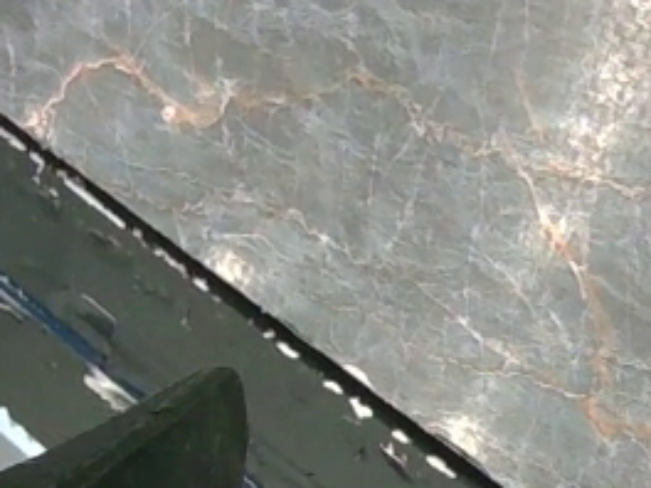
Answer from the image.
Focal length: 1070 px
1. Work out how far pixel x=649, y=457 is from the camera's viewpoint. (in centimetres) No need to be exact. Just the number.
29
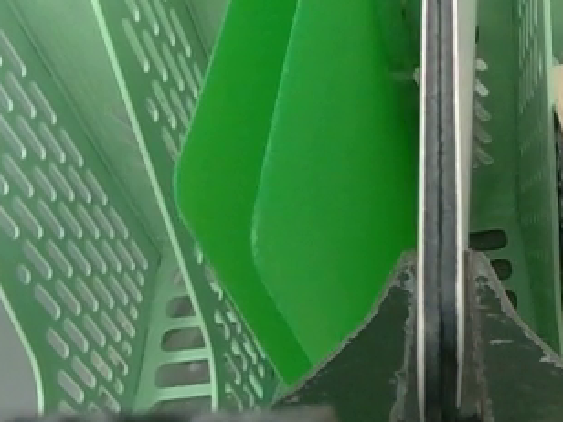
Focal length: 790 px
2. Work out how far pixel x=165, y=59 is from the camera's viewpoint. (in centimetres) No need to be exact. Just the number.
35
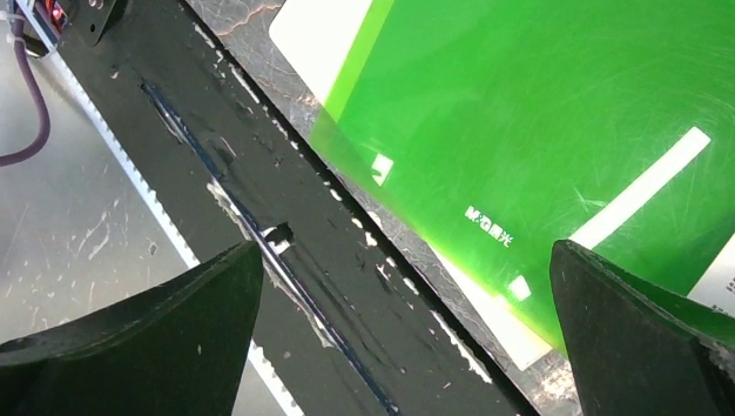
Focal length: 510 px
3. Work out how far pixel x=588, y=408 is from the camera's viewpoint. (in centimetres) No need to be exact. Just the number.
12
